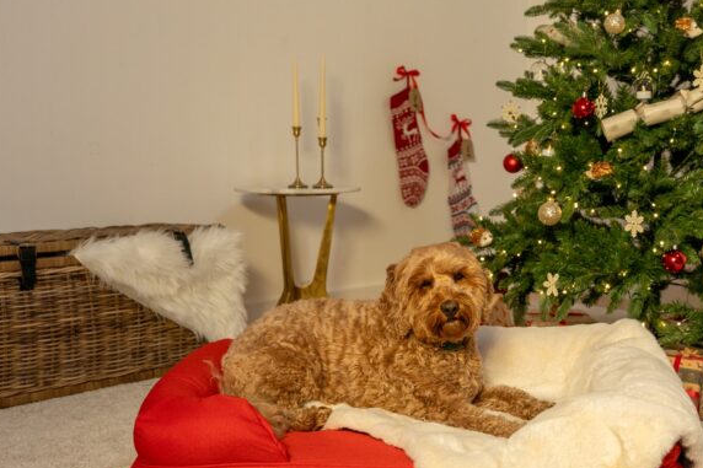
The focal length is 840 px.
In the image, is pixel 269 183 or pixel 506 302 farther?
pixel 269 183

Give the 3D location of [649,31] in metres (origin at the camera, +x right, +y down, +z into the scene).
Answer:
(1.15, -0.78, 3.20)

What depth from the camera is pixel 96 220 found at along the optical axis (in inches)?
155

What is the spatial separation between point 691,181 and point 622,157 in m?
0.27

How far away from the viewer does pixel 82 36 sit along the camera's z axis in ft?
12.5

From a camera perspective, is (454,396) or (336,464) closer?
(336,464)

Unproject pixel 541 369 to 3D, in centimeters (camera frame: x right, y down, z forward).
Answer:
(64, 45, 277)

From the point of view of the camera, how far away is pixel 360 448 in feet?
6.69

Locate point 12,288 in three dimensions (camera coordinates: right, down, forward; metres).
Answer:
(-1.23, 0.20, 3.16)

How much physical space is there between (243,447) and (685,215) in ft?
6.53

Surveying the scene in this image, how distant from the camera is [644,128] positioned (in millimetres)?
3157

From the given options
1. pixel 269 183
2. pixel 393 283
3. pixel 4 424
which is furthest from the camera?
pixel 269 183

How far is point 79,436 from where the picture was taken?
285 cm

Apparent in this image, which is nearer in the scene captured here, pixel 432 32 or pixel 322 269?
pixel 322 269

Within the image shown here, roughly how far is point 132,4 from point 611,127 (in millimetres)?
2218

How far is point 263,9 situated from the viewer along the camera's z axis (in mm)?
4367

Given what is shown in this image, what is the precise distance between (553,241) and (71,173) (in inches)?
83.5

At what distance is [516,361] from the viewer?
2802 mm

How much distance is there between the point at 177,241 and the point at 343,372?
4.16ft

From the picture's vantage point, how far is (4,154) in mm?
3648

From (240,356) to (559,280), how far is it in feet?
4.77

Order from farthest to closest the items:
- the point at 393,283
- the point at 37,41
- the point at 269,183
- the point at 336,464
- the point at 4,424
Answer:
the point at 269,183 → the point at 37,41 → the point at 4,424 → the point at 393,283 → the point at 336,464

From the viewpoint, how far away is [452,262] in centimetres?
220
